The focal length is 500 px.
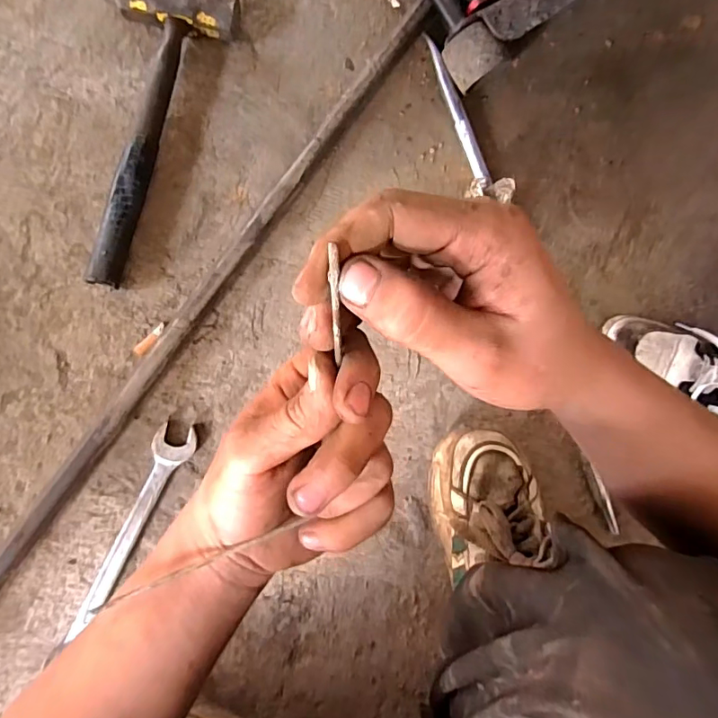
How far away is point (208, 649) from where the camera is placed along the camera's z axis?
0.837ft

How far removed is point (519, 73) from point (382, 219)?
528 mm

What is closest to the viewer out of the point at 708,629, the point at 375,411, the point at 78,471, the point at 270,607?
the point at 708,629

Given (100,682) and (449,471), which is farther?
(449,471)

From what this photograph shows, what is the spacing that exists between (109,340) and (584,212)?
541mm

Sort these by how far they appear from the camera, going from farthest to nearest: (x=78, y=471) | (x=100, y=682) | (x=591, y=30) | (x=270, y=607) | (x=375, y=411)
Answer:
(x=591, y=30), (x=270, y=607), (x=78, y=471), (x=100, y=682), (x=375, y=411)

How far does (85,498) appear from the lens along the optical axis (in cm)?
48.8

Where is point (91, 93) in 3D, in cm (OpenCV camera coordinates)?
(-27.4, -27.2, 48.6)

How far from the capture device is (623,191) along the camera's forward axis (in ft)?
1.939

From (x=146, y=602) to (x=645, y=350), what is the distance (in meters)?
0.516

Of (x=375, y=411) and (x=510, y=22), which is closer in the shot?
(x=375, y=411)

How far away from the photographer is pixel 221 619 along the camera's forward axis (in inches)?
10.02

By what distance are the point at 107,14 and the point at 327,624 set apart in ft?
2.190

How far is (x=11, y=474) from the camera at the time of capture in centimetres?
47.8

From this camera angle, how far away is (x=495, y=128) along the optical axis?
56.2cm

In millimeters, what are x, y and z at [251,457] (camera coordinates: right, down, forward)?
(-44, 39, 209)

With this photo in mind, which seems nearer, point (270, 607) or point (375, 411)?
point (375, 411)

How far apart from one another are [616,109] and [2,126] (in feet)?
2.241

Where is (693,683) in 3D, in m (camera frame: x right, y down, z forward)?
(0.085, 0.082, 0.138)

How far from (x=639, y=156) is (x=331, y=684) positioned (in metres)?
0.683

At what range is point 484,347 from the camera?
176mm

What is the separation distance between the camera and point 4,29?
47.4 centimetres

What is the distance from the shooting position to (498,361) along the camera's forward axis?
0.180 meters
